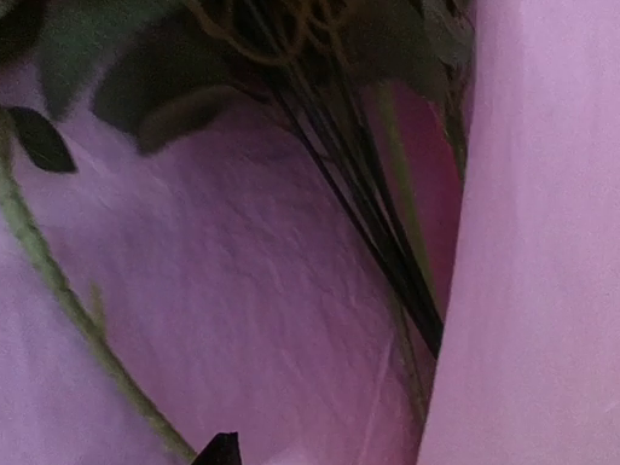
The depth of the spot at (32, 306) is 9.9 cm.
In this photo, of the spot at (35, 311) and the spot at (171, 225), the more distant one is the spot at (171, 225).
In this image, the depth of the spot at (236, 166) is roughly 15.5 cm.
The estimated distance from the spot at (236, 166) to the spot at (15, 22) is 9.9 cm.
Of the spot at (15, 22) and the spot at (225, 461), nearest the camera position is the spot at (225, 461).
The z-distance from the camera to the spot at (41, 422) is 9.1 cm.
